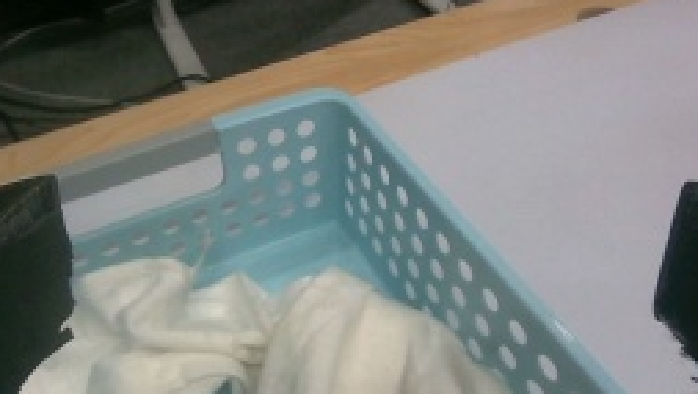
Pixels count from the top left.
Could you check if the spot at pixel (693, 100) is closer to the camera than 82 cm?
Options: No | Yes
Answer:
Yes
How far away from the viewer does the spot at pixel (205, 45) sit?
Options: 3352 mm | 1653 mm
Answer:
1653 mm
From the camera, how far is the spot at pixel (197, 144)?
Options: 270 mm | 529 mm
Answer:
270 mm
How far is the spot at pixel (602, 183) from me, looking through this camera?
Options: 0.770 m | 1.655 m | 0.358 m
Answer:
0.358 m
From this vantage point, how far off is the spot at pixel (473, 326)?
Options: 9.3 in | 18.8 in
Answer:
9.3 in
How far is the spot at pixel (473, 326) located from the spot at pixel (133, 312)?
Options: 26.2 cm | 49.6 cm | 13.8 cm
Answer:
13.8 cm
